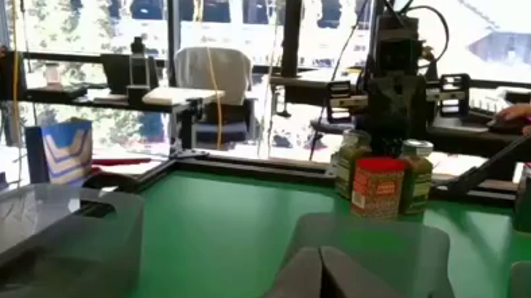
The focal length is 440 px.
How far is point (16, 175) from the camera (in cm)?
329.6
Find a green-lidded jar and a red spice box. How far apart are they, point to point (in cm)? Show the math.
Green-lidded jar: at (417, 150), depth ~ 66.9 cm
Red spice box: at (378, 181), depth ~ 63.0 cm
Offset in the image plane ~ 8.4 cm
Depth offset = 66.9 - 63.0 = 3.9 cm
Straight-line distance = sqrt(offset in the image plane**2 + depth offset**2) = sqrt(8.4**2 + 3.9**2) = 9.3 cm
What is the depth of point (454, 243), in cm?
57.9
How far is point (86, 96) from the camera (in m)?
2.27
